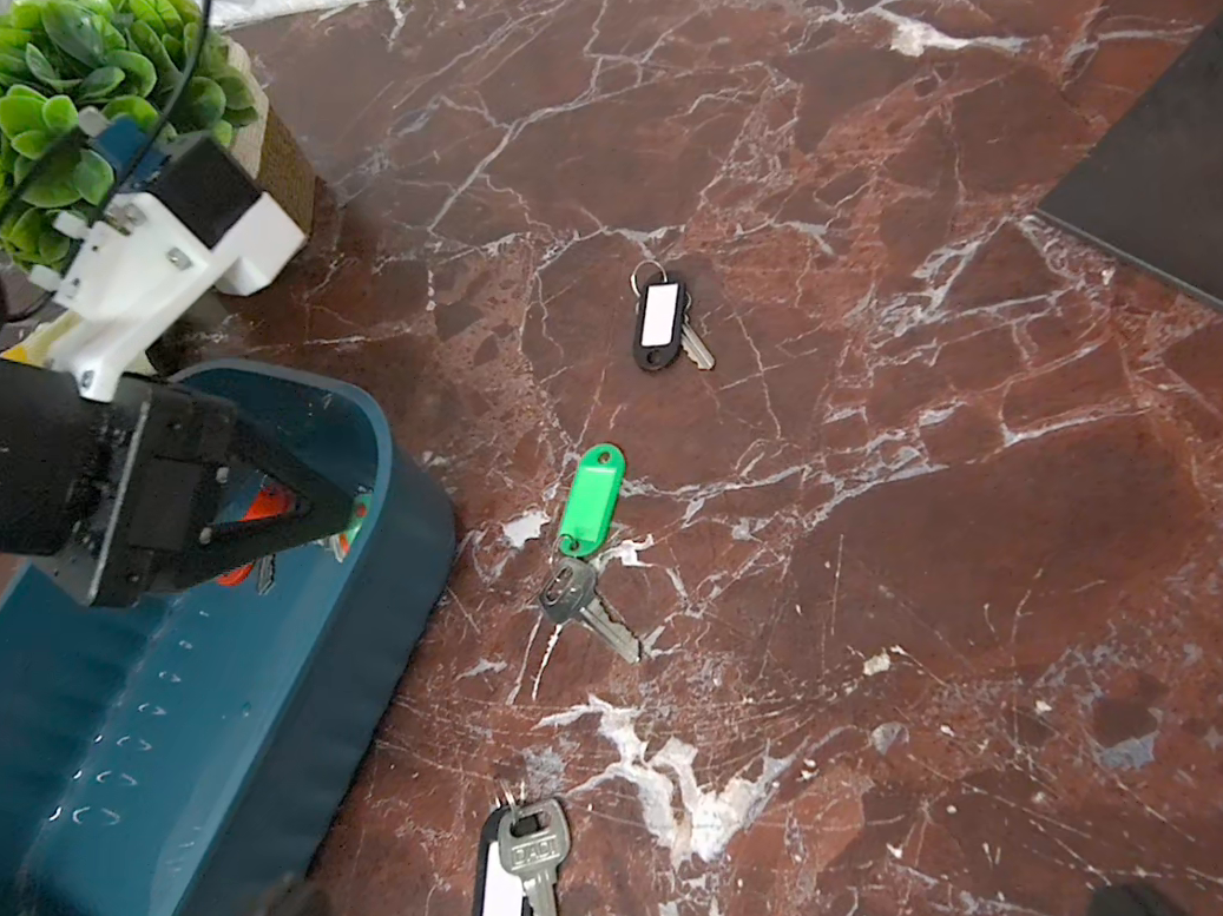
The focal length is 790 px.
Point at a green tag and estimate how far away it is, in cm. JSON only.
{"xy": [592, 500], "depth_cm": 33.3}
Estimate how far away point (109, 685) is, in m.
0.36
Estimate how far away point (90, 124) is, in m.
0.37
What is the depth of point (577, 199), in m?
0.42
